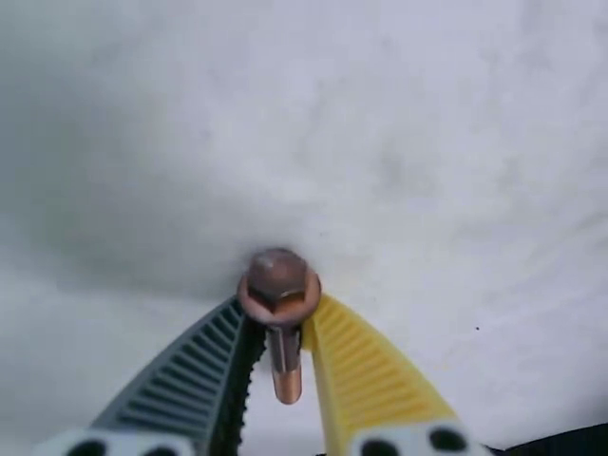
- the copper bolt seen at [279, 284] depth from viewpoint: 4.2in
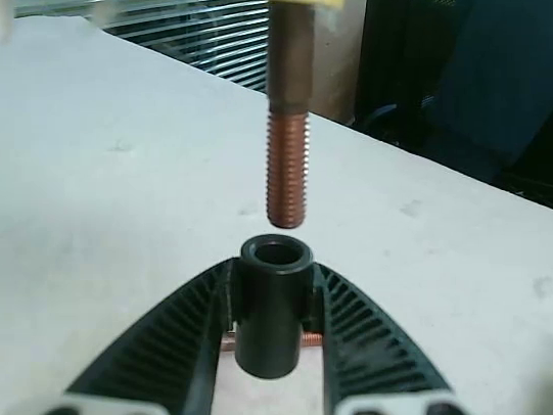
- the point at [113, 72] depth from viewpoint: 22.8in
